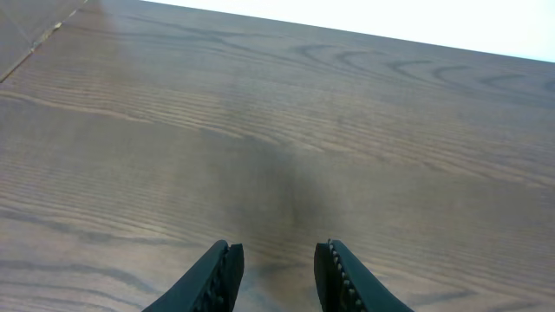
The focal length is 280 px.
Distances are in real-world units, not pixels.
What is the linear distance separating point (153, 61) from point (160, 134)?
188 mm

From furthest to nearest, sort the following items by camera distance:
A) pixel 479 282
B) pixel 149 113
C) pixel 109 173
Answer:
1. pixel 149 113
2. pixel 109 173
3. pixel 479 282

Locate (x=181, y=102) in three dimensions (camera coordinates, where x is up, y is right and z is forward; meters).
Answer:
(0.096, -0.175, 0.502)

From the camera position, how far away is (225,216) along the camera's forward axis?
396mm

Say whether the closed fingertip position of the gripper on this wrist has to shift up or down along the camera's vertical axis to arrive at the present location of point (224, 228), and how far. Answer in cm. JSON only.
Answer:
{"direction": "down", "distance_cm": 6.5}

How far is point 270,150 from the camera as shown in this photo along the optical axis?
0.459 m

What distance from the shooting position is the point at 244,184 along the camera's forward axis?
1.392 feet

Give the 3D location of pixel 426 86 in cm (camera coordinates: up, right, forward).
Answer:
(14.3, 29.8, 57.0)

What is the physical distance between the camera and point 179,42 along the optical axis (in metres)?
0.592

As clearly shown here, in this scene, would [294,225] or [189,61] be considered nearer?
[294,225]

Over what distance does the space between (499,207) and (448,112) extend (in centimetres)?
19.4

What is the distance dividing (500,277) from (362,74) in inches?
15.98

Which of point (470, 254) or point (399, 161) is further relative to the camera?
point (399, 161)

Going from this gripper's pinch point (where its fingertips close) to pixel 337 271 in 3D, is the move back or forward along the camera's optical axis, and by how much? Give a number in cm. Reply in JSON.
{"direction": "back", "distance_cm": 1.7}

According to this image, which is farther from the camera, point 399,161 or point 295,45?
point 295,45

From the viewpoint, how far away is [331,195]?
424 mm

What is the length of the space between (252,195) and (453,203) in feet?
1.006

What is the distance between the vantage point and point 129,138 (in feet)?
1.489

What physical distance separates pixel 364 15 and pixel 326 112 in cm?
27.7

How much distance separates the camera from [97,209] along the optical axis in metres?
0.387

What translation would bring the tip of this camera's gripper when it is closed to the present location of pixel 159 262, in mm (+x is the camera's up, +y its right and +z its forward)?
(-101, -153, 261)

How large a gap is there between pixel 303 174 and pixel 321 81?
0.215 meters

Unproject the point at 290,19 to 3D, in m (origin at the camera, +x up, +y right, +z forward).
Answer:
(0.319, 0.026, 0.653)

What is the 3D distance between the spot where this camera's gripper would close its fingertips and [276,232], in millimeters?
302

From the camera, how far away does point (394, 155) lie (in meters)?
0.471

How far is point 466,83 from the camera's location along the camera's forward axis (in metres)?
0.583

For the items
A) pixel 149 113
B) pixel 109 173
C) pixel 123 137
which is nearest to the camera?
pixel 109 173
